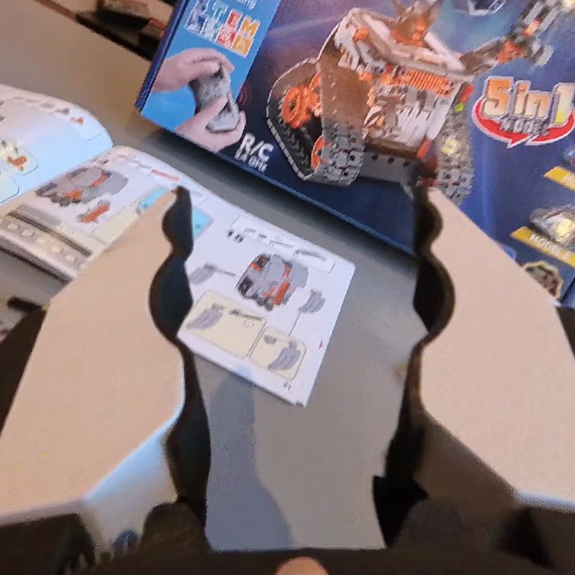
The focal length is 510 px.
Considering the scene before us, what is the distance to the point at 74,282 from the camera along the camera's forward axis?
0.327 feet

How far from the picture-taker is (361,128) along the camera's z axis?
324 millimetres

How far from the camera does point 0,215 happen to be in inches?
10.18

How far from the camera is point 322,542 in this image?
0.205 metres

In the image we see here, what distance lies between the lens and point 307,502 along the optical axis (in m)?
0.214

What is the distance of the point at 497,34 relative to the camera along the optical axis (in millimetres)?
296

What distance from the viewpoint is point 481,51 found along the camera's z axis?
30.0 centimetres

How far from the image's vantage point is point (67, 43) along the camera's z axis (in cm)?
44.6
